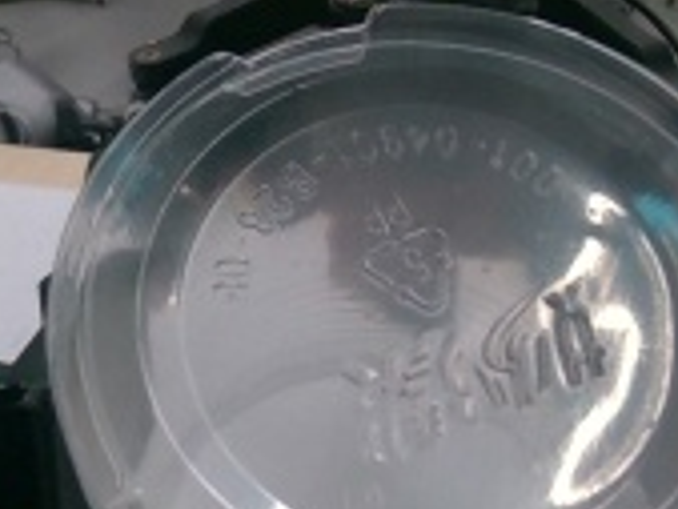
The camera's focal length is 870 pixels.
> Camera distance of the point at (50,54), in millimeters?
About 3088 mm.
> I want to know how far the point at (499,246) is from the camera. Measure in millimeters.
About 80 mm.
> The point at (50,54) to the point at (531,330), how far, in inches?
About 128.5 in.
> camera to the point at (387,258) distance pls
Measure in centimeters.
About 8.1 cm.
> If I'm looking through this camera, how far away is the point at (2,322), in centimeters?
About 41.5 cm.
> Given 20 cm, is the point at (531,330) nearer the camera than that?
Yes.
